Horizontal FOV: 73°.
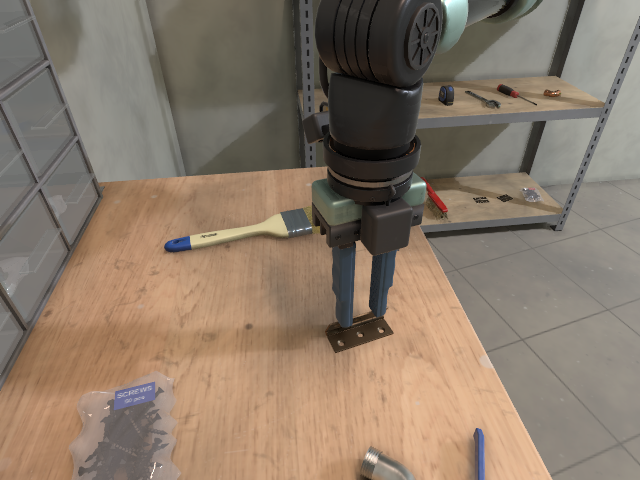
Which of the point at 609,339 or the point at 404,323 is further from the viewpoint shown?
the point at 609,339

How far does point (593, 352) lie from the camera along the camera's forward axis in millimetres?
1475

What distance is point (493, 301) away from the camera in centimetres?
167.2

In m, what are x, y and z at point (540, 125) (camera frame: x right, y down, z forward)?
(1.090, -0.566, 2.120)

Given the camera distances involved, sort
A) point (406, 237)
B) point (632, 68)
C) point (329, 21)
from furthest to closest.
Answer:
point (632, 68)
point (406, 237)
point (329, 21)

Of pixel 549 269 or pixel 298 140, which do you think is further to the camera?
pixel 298 140

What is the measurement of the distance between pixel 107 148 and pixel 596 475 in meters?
1.57

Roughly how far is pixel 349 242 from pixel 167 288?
25.9 cm

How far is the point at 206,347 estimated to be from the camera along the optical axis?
42.2 centimetres

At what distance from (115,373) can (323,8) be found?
1.169 feet

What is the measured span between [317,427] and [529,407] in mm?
1212

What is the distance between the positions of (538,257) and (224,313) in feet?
5.81

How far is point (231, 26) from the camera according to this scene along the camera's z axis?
1698 millimetres

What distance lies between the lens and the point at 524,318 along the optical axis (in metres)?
1.60

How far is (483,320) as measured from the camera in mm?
1596

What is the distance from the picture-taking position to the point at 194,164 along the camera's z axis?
203.4 cm

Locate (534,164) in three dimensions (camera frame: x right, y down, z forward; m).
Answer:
(1.132, -0.399, 2.265)

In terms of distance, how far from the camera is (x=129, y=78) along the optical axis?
1.35 meters

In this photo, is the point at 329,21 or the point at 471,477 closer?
the point at 329,21

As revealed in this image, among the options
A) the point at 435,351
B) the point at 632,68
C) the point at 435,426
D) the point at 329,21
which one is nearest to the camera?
the point at 329,21

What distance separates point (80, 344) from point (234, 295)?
0.16 m

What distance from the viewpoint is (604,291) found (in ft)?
5.60

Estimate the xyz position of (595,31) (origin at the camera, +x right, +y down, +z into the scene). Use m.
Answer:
(1.208, -0.914, 1.881)
